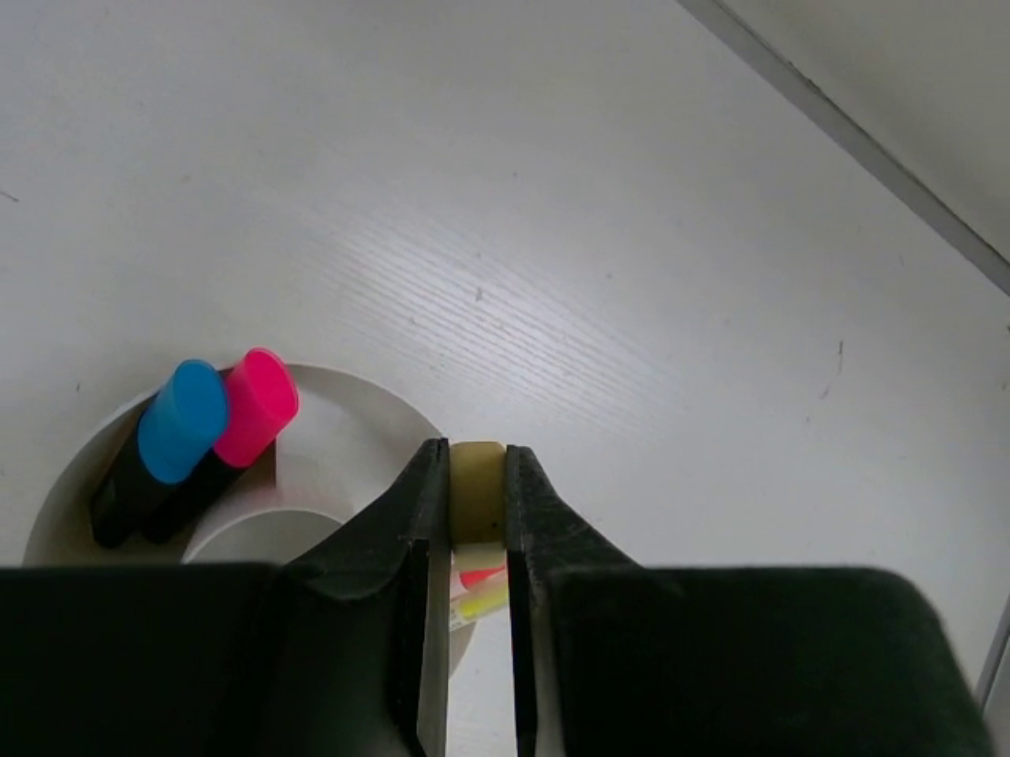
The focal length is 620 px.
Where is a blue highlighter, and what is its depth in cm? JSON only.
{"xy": [183, 418], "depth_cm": 17.6}
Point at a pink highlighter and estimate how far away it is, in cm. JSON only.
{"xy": [261, 390], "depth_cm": 18.5}
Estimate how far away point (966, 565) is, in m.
0.473
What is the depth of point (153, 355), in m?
0.268
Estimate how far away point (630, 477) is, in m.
0.359
